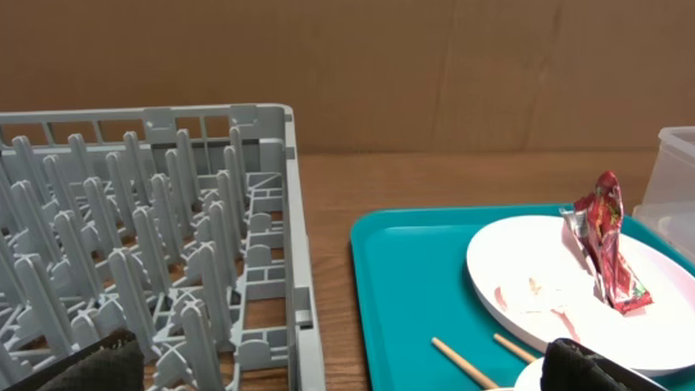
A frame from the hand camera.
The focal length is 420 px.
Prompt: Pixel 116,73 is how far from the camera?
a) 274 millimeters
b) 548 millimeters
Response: b

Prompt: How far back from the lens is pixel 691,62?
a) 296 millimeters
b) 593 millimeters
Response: b

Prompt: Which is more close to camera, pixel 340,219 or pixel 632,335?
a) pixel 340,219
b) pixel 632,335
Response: b

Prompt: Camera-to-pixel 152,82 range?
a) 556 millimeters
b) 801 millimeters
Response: a

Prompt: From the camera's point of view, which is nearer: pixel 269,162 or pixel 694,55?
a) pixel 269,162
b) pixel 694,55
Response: a

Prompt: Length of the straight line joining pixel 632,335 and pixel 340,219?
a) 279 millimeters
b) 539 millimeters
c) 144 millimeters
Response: a

